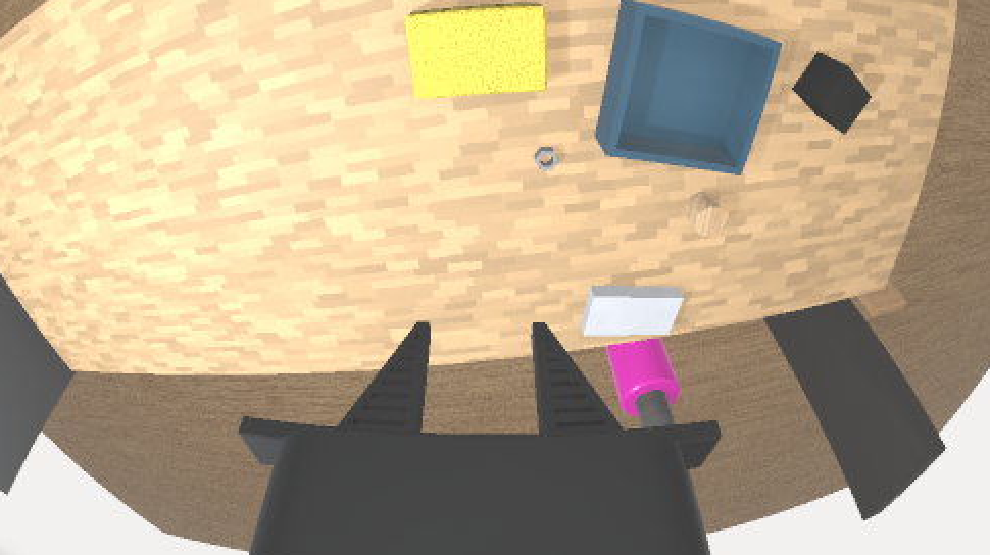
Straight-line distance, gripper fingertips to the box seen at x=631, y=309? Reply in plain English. Right now, the box seen at x=631, y=309 is 404mm from the gripper tips.
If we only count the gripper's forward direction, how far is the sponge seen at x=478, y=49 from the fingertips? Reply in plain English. Ignoring sideways offset, the sponge seen at x=478, y=49 is ahead of the fingertips along the gripper's axis by 260mm.
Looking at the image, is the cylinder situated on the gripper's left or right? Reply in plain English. Relative to the end effector, the cylinder falls on the right.
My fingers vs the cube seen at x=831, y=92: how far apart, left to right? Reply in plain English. Measured sideways from the fingers, the position of the cube seen at x=831, y=92 is 320mm right.
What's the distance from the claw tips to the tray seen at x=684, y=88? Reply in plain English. The gap from the gripper tips to the tray is around 343mm.
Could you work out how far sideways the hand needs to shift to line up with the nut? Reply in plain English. Seen from the wrist camera, the nut is offset from the fingertips by 60mm right.
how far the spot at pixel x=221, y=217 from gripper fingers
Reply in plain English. The spot at pixel x=221, y=217 is located 425mm from the end effector's fingertips.
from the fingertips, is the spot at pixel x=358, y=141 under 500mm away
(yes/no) yes
